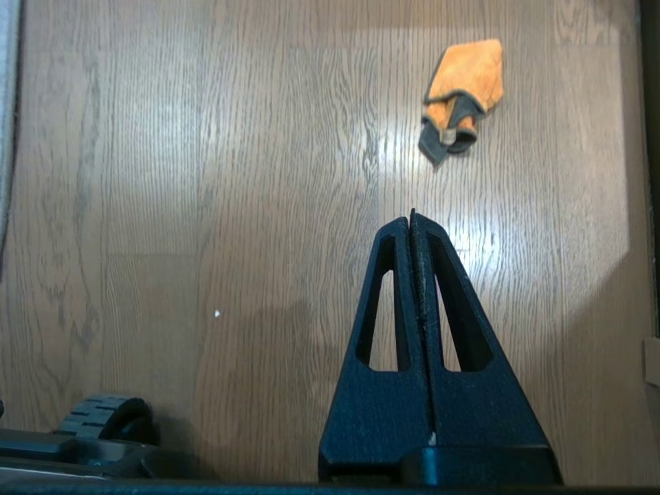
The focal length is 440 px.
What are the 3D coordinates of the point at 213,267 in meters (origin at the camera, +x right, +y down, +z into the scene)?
(-0.160, 0.026, 0.625)

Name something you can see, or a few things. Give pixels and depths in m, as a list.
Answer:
- cloth (462,95): 0.559 m
- wheel (104,419): 0.512 m

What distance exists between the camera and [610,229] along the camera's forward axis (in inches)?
22.62

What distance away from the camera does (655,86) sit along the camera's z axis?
54.6 centimetres

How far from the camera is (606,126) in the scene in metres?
0.588

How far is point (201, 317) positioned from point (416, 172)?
358mm

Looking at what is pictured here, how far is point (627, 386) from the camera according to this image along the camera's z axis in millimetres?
552

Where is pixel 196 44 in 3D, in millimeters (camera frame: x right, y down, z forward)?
(-194, -296, 656)

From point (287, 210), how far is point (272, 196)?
0.028 meters

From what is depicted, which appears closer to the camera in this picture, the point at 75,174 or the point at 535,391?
the point at 535,391

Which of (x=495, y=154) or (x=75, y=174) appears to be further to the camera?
(x=75, y=174)

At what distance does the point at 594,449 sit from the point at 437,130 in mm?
482

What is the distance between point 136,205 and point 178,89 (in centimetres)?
17.7

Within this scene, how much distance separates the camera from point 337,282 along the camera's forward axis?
604mm

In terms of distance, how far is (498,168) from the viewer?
0.596 metres

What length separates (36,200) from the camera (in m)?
0.663

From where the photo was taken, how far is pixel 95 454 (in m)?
0.427
